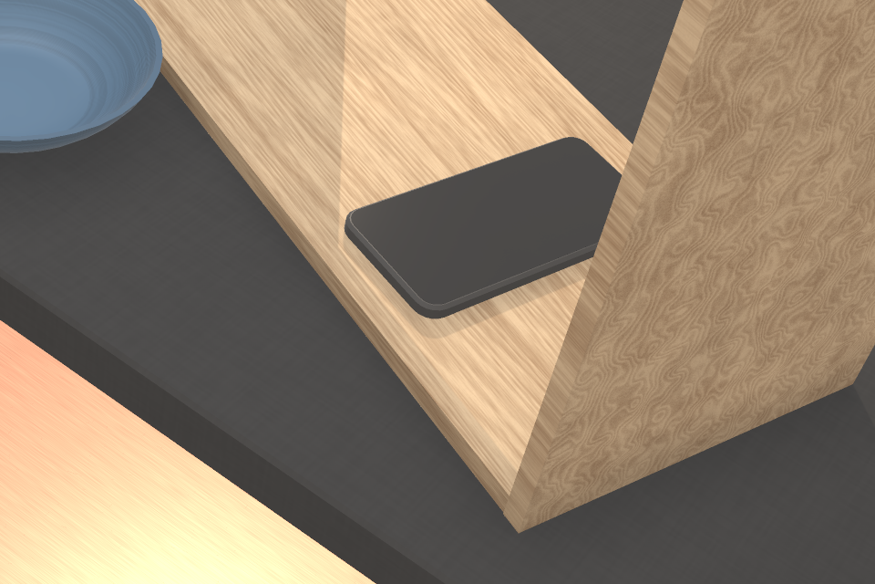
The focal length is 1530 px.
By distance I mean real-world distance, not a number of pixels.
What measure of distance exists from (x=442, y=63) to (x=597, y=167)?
0.11 metres

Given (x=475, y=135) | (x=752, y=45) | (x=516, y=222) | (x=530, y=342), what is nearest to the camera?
(x=752, y=45)

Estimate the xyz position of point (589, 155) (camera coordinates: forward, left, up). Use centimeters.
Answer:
(73.4, -7.3, 6.5)

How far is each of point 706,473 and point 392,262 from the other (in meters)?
0.16

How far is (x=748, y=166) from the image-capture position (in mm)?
494

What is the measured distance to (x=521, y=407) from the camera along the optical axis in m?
0.62

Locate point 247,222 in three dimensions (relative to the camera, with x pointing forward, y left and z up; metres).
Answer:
(0.683, 0.085, 0.031)

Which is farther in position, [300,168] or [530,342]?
[300,168]

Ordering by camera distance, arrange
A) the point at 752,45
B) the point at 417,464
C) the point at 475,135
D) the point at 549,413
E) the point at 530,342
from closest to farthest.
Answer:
the point at 752,45 < the point at 549,413 < the point at 417,464 < the point at 530,342 < the point at 475,135

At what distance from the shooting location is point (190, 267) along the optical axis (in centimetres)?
65.6

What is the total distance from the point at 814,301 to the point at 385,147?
22.5 cm

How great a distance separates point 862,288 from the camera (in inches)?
24.20

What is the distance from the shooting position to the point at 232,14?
77.6cm

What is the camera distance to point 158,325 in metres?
0.63

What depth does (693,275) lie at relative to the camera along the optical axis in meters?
0.52

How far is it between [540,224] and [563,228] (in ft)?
0.04

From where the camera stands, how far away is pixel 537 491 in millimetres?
570

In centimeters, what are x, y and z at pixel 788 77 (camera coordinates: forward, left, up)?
(47.0, -10.8, 6.6)

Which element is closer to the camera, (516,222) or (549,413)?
(549,413)

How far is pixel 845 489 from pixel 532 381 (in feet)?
0.45

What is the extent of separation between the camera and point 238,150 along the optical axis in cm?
70.1

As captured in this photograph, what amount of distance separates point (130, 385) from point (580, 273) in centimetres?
20.4
